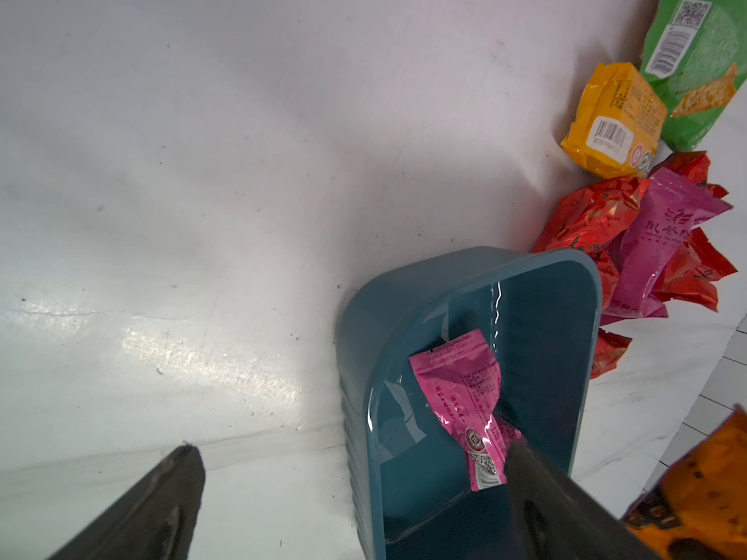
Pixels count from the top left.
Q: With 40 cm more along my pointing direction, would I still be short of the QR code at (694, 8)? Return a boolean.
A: false
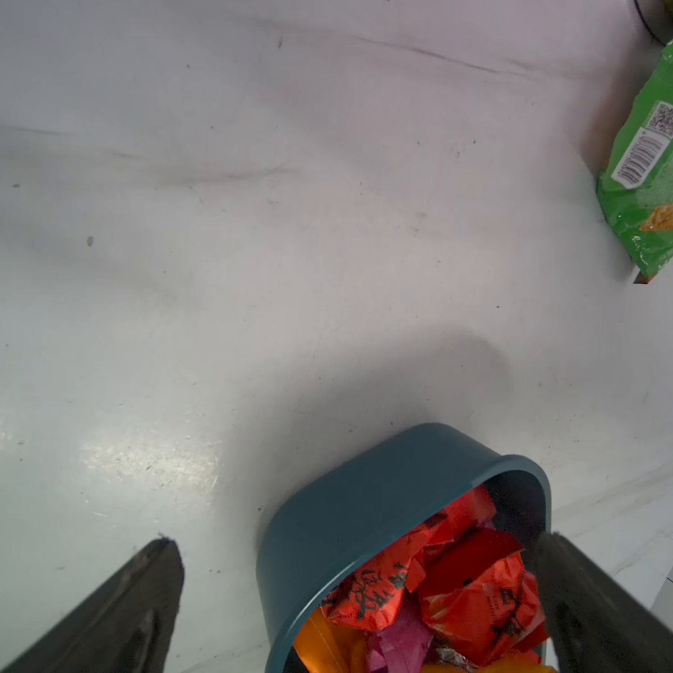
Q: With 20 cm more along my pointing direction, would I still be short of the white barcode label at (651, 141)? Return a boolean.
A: false
